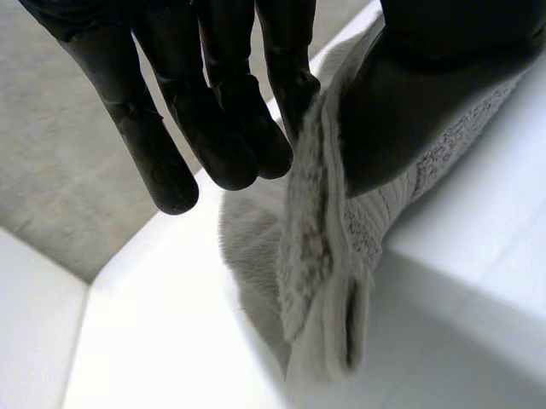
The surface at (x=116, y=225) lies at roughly 59.0 centimetres from the camera.
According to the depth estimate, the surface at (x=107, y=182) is 56.9 centimetres from the camera.
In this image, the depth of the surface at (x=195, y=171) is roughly 62.1 centimetres.
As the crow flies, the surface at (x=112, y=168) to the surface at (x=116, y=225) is 10.1 centimetres.
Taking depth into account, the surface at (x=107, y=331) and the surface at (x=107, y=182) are 26.9 centimetres apart.
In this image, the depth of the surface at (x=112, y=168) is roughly 56.7 centimetres.
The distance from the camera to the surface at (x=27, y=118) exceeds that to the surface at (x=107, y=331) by 10.7 centimetres.
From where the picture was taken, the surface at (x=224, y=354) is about 24.0 centimetres away.
